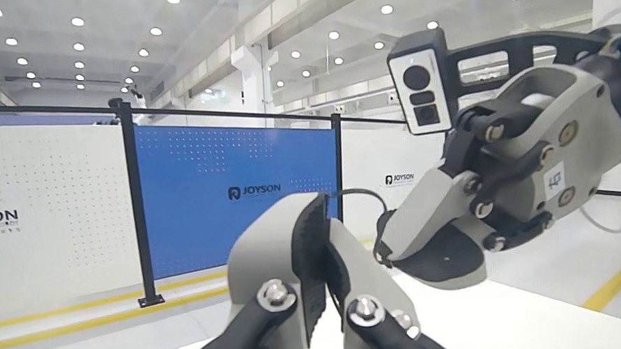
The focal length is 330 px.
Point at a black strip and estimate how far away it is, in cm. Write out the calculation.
Location: (125, 113)
Opposite edges: (118, 108), (152, 304)
Size in the image = sqrt((152 - 118)^2 + (304 - 108)^2) = 199 px
Actual size: about 112.6 cm
Depth = focal length * actual size / size in the image = 330 * 112.6 / 199 = 186.7 cm
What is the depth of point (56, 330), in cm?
171.0
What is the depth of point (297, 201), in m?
0.116
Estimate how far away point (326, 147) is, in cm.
254.8
